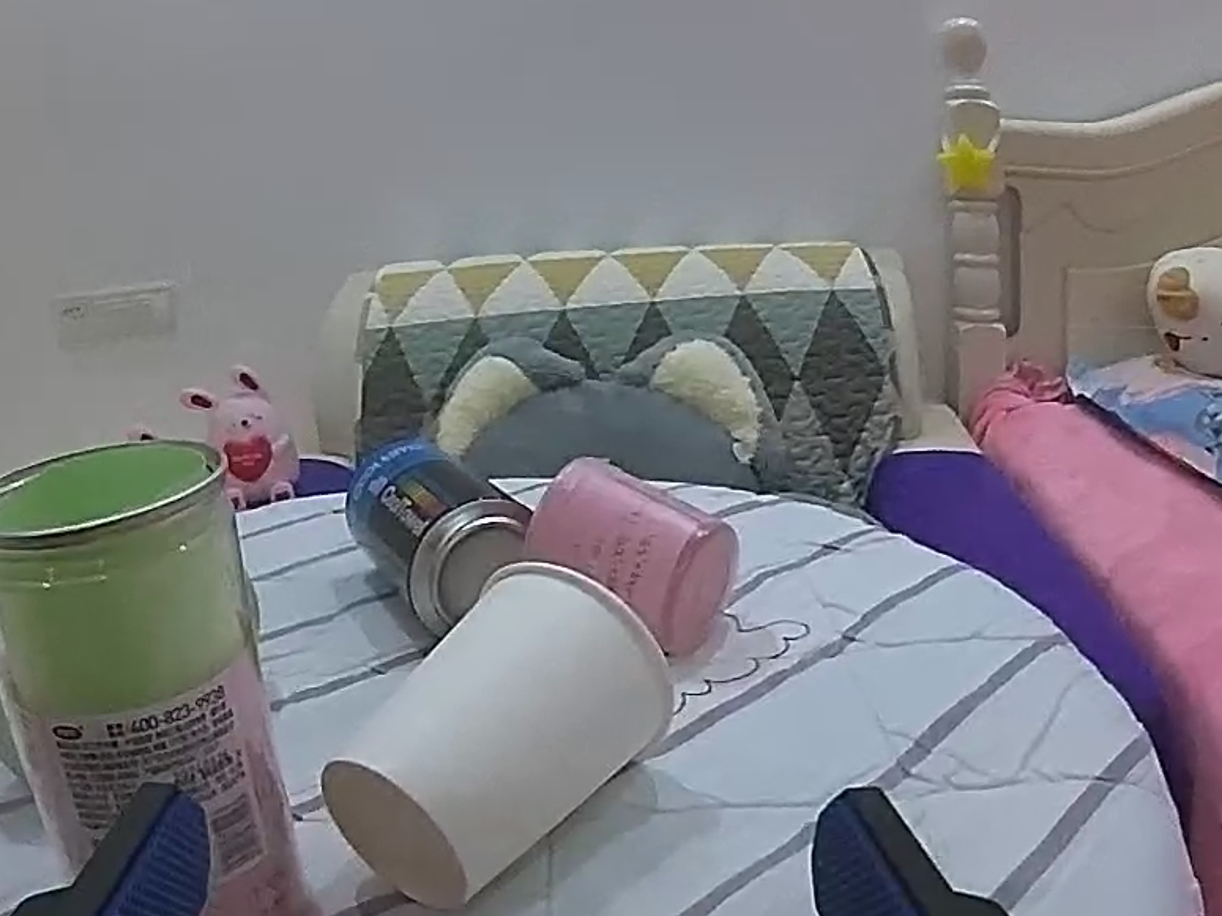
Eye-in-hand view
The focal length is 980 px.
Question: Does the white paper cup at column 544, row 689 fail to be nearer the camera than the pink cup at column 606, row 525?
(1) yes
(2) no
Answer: (2) no

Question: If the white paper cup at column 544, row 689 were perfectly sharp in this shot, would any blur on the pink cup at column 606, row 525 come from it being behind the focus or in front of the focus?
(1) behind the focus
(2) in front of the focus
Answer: (1) behind the focus

